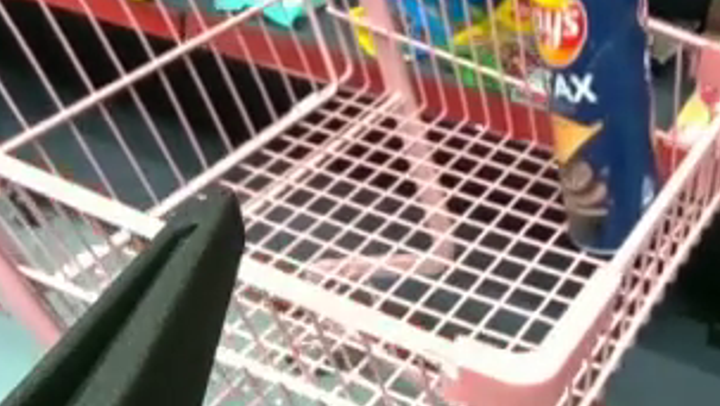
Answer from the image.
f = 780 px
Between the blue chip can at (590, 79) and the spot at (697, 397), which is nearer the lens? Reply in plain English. The blue chip can at (590, 79) sits closer.
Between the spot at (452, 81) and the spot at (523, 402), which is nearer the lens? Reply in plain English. The spot at (523, 402) sits closer.
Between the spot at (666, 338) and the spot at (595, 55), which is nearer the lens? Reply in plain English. The spot at (595, 55) sits closer.
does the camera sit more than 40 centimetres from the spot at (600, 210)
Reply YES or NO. YES
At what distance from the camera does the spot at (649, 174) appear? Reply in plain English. Around 46.1 centimetres.
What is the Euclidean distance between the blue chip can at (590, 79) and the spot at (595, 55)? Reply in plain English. 1.4 centimetres
